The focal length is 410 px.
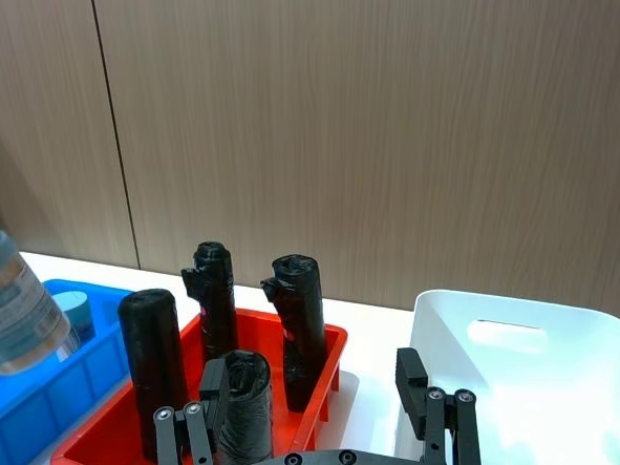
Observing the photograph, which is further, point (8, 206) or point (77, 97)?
point (8, 206)

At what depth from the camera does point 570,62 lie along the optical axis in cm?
46.6

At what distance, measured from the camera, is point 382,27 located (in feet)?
1.664

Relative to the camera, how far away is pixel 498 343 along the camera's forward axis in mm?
439

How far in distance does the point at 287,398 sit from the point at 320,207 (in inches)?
11.12

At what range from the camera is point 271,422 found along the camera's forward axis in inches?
10.10

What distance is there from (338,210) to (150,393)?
359mm

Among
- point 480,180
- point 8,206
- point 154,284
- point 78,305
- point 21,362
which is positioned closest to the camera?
point 21,362

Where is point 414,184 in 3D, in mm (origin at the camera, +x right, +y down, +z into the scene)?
(142, -65, 562)

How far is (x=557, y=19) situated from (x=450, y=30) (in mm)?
110

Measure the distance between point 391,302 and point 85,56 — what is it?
60.8cm

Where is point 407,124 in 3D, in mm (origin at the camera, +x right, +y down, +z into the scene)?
(126, -140, 538)

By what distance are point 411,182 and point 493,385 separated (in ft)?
0.880

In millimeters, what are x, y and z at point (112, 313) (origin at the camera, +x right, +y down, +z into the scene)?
(-260, 107, 537)

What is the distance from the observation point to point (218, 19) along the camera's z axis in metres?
0.560

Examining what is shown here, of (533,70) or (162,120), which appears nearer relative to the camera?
(533,70)

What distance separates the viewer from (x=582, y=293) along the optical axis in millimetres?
549

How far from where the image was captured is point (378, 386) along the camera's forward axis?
47.3 centimetres

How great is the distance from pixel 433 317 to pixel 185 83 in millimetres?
473

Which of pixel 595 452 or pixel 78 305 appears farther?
pixel 78 305

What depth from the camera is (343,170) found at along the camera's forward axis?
0.583 metres

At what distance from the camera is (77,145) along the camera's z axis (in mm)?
697

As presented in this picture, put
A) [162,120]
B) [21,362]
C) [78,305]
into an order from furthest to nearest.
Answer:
[162,120] → [78,305] → [21,362]
